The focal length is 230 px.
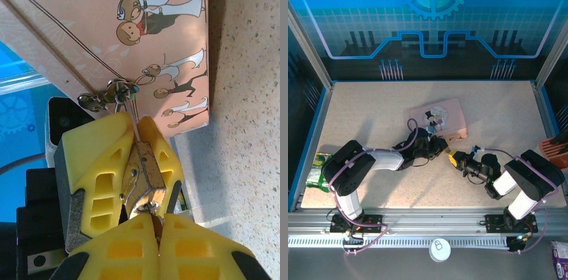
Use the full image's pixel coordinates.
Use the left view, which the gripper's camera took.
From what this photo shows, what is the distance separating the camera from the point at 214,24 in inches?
7.03

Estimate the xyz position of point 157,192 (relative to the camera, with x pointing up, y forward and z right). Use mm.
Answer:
(-20, 89, 7)

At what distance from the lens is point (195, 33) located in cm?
11.4

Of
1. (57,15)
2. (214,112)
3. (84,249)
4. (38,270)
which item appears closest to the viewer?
(84,249)

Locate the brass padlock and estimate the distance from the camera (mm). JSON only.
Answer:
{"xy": [146, 176], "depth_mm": 90}

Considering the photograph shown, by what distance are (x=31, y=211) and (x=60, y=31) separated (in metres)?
0.104

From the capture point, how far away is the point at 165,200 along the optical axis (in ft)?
0.406

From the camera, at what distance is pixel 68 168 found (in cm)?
10.5

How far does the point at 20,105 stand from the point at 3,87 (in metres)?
0.082

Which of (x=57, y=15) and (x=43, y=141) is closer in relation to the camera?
(x=57, y=15)

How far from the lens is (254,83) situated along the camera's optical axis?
144 millimetres

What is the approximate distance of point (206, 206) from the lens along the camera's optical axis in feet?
1.187

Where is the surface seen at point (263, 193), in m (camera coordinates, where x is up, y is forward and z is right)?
(-0.041, 0.168, 0.095)

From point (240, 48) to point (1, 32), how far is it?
137 mm

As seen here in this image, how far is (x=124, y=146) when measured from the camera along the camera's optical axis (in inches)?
3.92

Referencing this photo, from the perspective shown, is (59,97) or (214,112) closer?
(59,97)

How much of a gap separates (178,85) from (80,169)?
87mm

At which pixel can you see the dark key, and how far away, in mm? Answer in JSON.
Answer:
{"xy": [156, 227], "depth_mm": 79}

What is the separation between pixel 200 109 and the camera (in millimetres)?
191
